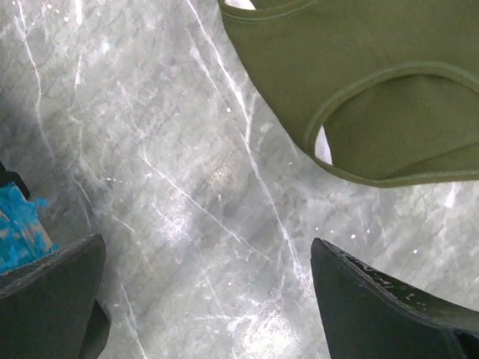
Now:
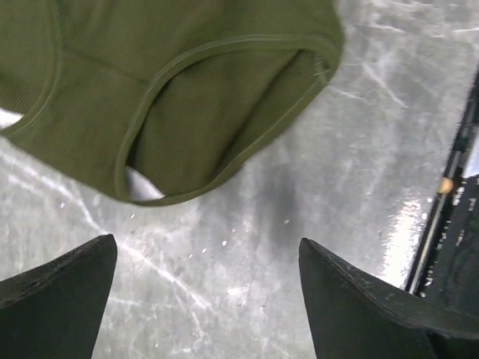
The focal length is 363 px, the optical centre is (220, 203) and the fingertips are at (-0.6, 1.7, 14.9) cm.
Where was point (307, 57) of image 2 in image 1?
out of view
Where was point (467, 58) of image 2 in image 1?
out of view
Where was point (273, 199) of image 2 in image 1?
[417, 228]
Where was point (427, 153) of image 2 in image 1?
out of view
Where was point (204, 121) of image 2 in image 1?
[412, 129]
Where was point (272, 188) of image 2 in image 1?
[423, 219]
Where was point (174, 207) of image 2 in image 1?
[333, 179]
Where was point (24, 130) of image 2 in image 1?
[245, 22]
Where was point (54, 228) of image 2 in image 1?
[205, 125]
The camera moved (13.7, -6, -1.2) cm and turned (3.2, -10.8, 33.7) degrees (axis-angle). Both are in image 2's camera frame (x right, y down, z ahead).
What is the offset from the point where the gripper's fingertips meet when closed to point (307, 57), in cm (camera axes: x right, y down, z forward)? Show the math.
Match in image 1: out of view, so can't triangulate
Depth by eye: about 21.9 cm
Right of the camera = (x - centre x) * depth / focal length = (307 - 220) * 21.9 / 363 = 5.2 cm
Down from the camera = (y - centre y) * depth / focal length = (57 - 203) * 21.9 / 363 = -8.8 cm
From the fingertips = (right, down, depth) - fingertips = (5.2, -8.8, 21.9) - (-0.6, 1.7, 14.9) = (5.8, -10.5, 7.0) cm
Would the fingertips close on that exact spot? no
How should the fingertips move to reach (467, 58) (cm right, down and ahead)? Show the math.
Match in image 1: out of view, so can't triangulate
Depth by eye: about 20.2 cm
Right of the camera: about 13.9 cm
Down from the camera: about -8.2 cm
From the fingertips = (right, down, depth) - fingertips = (13.9, -8.2, 20.2) - (-0.6, 1.7, 14.9) = (14.5, -9.9, 5.3) cm
Would the fingertips close on that exact spot? no
